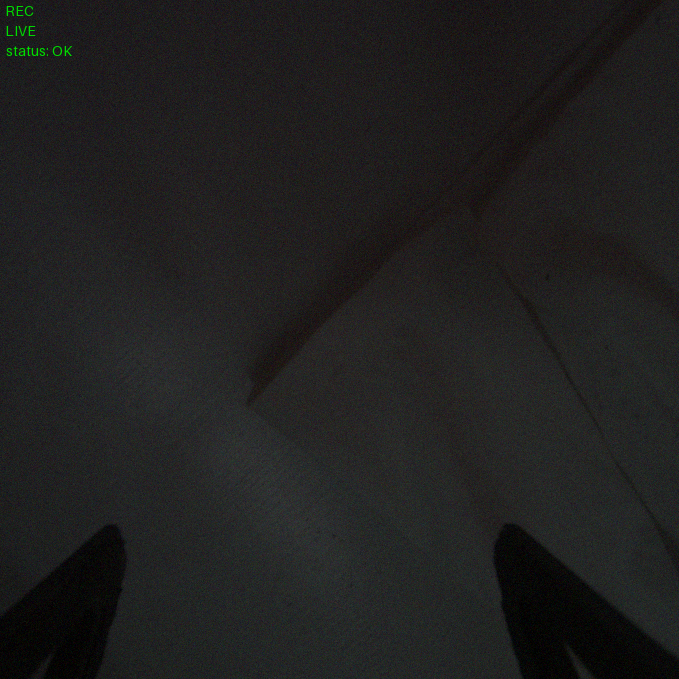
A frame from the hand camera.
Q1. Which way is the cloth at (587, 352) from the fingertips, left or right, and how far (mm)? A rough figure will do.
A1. 126 mm to the right

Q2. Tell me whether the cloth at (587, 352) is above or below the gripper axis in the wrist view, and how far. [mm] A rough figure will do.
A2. 4 mm up

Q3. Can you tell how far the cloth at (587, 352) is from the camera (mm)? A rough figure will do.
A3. approximately 170 mm

